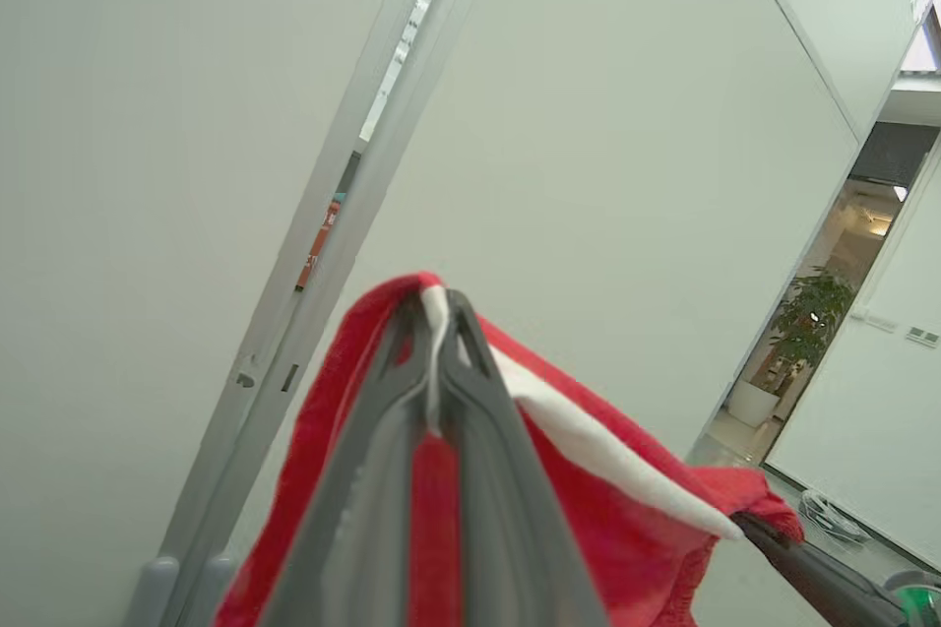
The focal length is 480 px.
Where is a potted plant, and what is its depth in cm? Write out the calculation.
Position in the image: (818, 298)
Endpoints: (748, 424), (833, 273)
Size in pixels = sqrt((833 - 748)^2 + (424 - 273)^2) = 173 px
Physical size ≈ 136.3 cm
Depth = focal length * physical size / size in pixels = 480 * 136.3 / 173 = 378.2 cm
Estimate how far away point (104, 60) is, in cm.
37.0
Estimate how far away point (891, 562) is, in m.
2.45
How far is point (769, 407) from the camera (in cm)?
384.0
